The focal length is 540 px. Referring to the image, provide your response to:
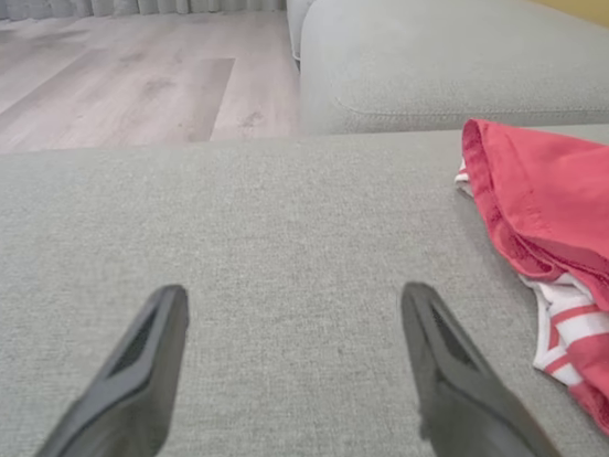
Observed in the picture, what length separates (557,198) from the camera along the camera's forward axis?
24.9 centimetres

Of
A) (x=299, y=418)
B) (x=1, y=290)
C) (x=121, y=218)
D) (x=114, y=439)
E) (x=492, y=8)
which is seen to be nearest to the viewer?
(x=114, y=439)

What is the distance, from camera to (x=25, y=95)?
192.9 cm

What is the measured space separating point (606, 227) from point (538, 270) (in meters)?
0.038

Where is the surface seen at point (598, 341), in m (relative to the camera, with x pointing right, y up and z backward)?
(0.105, -0.040, -0.192)

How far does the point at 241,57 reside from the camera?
2.365 m

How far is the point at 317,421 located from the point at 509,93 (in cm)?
56.3

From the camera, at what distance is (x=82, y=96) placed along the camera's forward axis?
191.9cm

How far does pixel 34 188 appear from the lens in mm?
371

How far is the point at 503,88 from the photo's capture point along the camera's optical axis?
65.4cm

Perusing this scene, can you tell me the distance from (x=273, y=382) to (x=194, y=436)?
0.117ft

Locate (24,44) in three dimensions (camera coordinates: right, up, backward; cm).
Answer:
(-144.3, 95.0, -276.6)

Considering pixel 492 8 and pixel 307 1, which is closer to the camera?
pixel 492 8

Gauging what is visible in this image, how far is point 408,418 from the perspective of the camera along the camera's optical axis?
190 mm

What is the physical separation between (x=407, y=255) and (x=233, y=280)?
0.088 m

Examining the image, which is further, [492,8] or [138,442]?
[492,8]

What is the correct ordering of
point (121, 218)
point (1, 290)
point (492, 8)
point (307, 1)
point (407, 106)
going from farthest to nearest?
1. point (307, 1)
2. point (492, 8)
3. point (407, 106)
4. point (121, 218)
5. point (1, 290)

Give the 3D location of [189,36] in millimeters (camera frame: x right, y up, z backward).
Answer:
(-603, 1000, -2845)

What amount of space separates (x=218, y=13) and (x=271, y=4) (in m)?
0.356

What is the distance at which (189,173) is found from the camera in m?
0.381

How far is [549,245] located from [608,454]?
8.4 cm

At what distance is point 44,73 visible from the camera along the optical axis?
2217 mm

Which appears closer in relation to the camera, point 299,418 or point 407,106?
point 299,418
